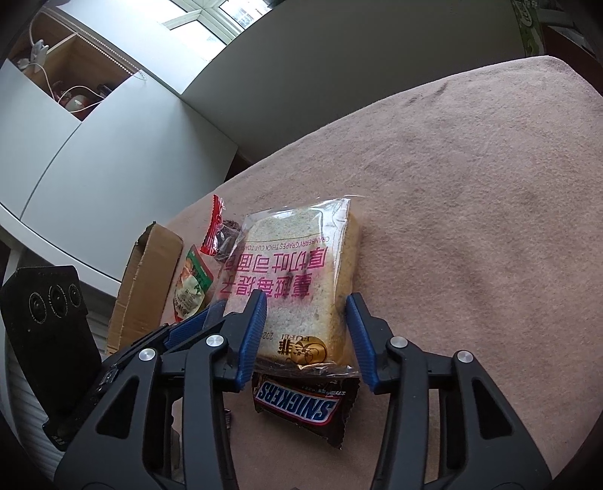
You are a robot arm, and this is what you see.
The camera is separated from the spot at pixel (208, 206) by 36.2 cm.
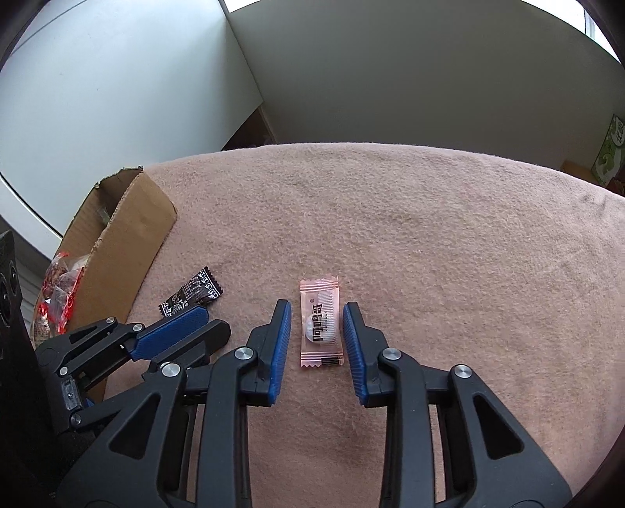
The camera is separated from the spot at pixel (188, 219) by 20.3 cm.
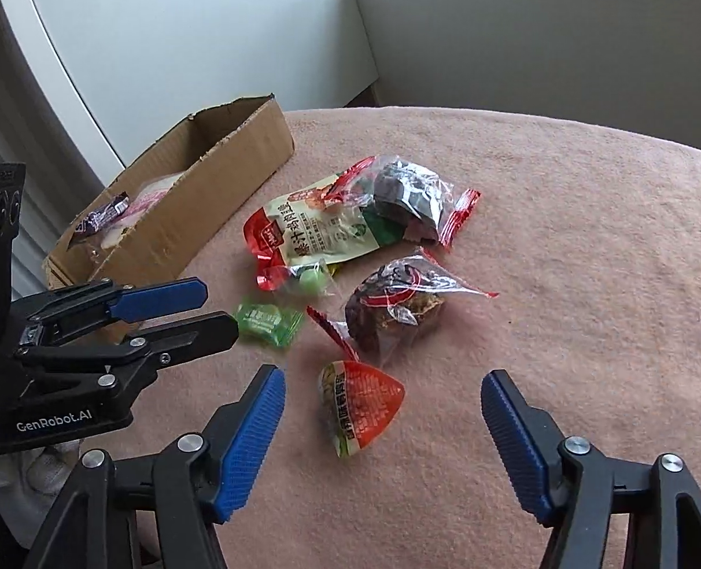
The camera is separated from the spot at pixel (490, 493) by 11.5 cm.
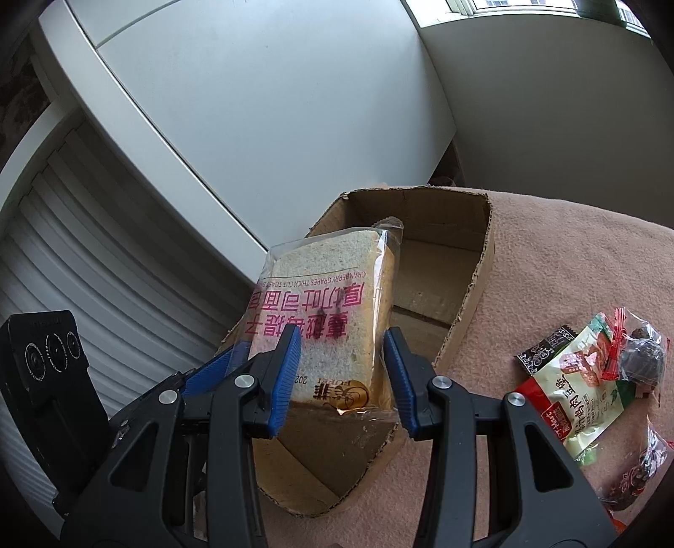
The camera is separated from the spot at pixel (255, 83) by 23.4 cm.
